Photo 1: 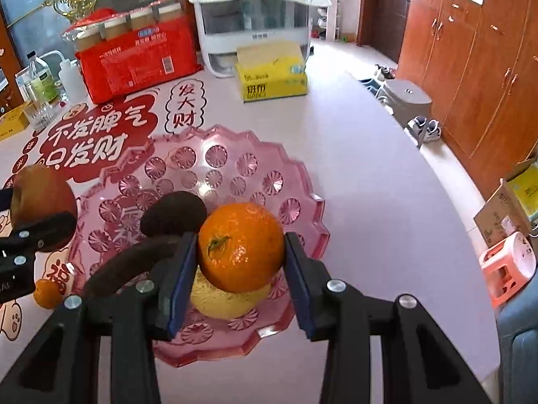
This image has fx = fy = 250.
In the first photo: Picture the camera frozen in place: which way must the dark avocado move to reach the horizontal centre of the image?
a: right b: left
a: right
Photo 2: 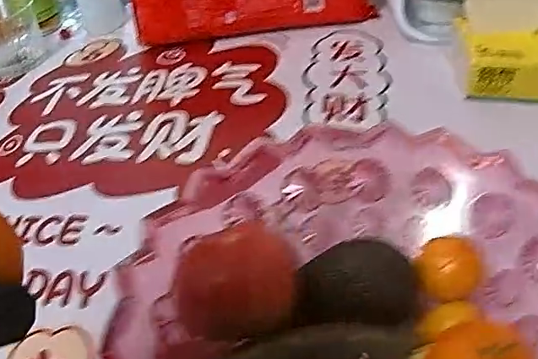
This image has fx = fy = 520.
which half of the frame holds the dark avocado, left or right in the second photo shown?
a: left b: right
b: right
